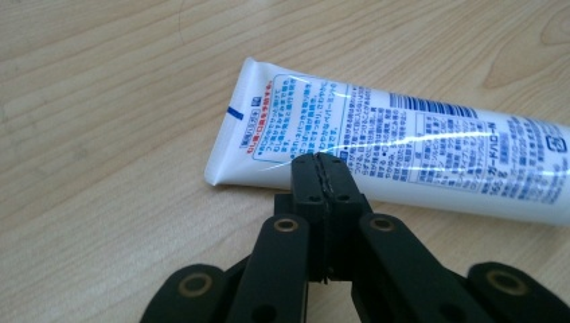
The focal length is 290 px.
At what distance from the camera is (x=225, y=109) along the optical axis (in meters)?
0.134

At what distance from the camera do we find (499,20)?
6.84 inches

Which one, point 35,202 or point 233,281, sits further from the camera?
point 35,202

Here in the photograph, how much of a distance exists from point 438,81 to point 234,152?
114 mm

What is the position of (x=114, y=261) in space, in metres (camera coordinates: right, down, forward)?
(-0.063, 0.037, 0.107)

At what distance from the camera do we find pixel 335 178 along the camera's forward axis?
8.5cm

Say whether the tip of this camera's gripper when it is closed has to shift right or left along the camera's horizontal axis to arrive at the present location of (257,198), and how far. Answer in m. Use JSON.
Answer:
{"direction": "left", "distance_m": 0.021}

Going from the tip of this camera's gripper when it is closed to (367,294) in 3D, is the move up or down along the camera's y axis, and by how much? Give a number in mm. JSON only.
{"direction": "down", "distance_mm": 25}

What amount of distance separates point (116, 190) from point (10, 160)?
0.146 ft

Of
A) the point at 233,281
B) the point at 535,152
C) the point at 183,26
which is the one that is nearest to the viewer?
the point at 233,281

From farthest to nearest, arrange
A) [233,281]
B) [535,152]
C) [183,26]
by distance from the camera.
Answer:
[183,26], [535,152], [233,281]

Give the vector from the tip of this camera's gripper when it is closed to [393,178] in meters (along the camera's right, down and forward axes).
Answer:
(0.033, -0.001, 0.003)

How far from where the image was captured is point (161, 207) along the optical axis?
0.116 meters

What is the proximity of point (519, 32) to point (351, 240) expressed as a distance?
0.181m

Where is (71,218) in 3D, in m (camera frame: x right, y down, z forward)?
(-0.082, 0.022, 0.111)

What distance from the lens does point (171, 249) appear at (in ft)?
0.363

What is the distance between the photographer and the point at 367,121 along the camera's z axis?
11.9 centimetres

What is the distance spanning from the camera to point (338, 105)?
0.122 meters

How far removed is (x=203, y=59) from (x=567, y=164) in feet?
0.521

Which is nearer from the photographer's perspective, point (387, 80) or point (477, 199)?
point (477, 199)

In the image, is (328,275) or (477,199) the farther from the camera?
(477,199)

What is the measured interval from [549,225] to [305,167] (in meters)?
0.122

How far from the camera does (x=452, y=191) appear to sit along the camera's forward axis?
0.115m

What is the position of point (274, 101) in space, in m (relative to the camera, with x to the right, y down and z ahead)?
(-0.004, -0.026, 0.125)

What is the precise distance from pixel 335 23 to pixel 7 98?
16.0cm

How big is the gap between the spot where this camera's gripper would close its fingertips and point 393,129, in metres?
0.040

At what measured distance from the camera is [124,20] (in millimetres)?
146
